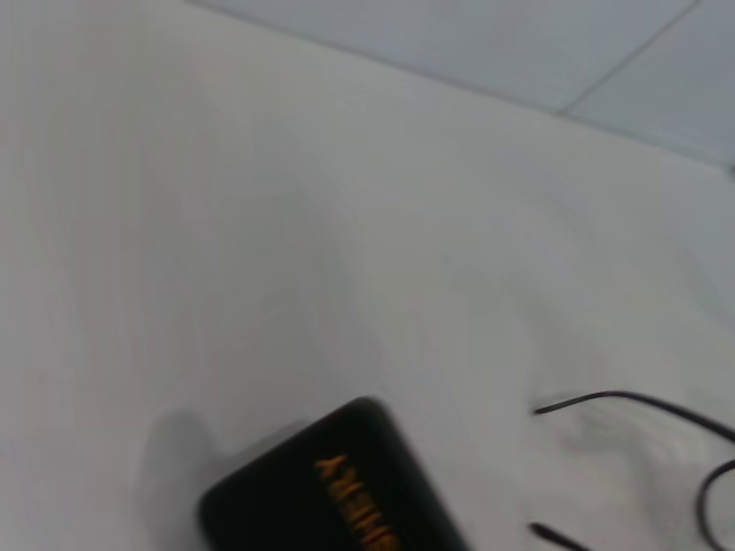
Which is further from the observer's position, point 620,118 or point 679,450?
point 620,118

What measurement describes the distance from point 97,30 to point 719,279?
570 mm

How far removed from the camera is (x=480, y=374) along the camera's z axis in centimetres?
37.2

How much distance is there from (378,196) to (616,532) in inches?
8.73

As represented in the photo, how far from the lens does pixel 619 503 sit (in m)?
0.390

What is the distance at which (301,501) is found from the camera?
22.2 centimetres

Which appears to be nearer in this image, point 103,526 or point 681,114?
point 103,526

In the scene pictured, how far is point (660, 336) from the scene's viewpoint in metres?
0.522

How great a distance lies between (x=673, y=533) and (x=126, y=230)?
344mm

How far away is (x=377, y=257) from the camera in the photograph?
369mm

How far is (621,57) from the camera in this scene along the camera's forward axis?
22.56 inches

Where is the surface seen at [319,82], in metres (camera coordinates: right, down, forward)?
(-0.024, -0.118, 0.421)

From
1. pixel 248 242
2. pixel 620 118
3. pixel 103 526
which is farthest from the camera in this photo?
pixel 620 118

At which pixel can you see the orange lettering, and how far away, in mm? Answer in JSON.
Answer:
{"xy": [350, 505], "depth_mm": 219}

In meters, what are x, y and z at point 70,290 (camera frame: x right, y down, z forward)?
(-0.104, 0.004, 0.253)

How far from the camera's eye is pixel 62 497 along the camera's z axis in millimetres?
217

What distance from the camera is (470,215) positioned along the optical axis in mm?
447

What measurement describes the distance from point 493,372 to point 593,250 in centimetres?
19.4
